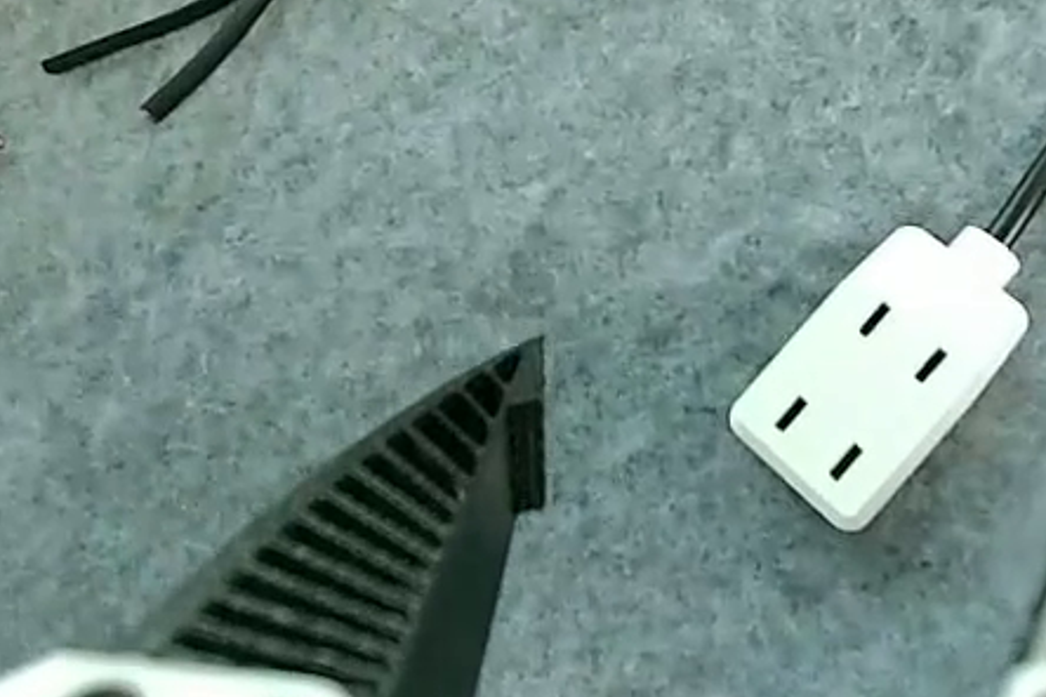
The camera depth at the outlet socket is 180 mm.
The outlet socket is approximately 29 mm in width.
The longest side of the outlet socket is approximately 56 mm.
